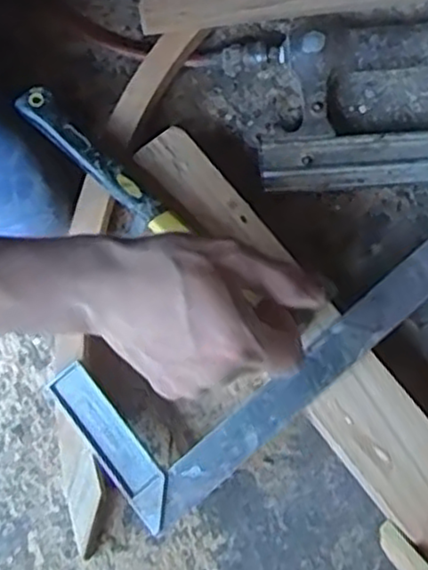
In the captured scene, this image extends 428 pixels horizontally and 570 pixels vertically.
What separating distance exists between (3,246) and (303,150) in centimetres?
25.5

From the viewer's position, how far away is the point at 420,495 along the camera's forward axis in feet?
1.544

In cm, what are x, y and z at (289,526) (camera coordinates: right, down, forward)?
(5.2, 16.2, 51.1)

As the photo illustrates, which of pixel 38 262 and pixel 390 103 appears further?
pixel 390 103

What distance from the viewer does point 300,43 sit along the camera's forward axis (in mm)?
532

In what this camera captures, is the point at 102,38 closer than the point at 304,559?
No

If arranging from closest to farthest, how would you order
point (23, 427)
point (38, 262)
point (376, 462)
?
point (38, 262) < point (376, 462) < point (23, 427)

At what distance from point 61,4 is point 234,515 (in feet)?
1.403

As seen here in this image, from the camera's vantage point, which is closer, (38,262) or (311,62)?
(38,262)

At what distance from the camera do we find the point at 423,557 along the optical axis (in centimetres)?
45.3

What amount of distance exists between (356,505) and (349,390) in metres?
0.086

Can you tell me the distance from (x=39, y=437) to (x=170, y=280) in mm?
209

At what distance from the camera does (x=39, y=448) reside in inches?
20.65

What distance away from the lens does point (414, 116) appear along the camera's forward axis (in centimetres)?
56.1

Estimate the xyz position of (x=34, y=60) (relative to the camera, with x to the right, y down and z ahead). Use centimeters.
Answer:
(-15.0, -18.7, 57.3)

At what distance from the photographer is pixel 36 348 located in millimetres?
537

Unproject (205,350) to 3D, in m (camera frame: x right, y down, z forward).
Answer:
(-0.004, 0.033, 0.377)

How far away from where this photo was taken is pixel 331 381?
0.480 meters

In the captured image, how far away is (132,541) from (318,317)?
197 mm

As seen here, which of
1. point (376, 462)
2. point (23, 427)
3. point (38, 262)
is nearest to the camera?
point (38, 262)

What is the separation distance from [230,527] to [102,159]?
27.0 cm

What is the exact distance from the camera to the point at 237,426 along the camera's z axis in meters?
0.483

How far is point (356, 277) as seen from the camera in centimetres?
53.7
